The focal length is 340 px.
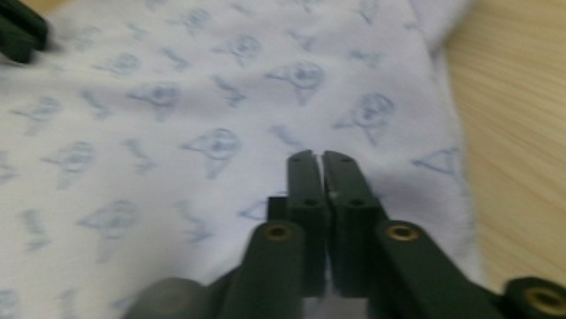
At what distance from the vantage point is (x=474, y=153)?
0.498ft

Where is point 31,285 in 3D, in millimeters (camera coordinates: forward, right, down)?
(141, -105, 53)

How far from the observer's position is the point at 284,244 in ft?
0.221

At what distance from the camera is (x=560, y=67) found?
0.556 ft

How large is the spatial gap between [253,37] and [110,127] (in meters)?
0.100

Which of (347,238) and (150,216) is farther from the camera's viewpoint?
(150,216)

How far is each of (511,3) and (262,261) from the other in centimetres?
22.8

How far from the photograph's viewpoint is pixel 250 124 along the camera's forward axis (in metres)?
0.176

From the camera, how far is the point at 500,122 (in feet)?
0.518

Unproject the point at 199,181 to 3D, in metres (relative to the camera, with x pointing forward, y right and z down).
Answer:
(0.165, -0.041, 0.011)

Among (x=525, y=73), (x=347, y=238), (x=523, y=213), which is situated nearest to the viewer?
(x=347, y=238)

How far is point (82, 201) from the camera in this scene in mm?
170

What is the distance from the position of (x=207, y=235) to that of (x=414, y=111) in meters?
0.108

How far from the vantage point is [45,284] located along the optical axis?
14.0 cm

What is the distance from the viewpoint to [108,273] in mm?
138

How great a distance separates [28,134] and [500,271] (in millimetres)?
249

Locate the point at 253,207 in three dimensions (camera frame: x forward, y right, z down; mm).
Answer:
(145, -13, 21)

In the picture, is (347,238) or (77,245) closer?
(347,238)

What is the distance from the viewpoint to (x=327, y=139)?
0.159m

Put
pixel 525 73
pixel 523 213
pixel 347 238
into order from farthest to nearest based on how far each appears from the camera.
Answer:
pixel 525 73 → pixel 523 213 → pixel 347 238

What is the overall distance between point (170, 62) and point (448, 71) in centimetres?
16.4

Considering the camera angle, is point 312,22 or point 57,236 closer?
point 57,236

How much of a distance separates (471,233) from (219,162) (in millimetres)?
113
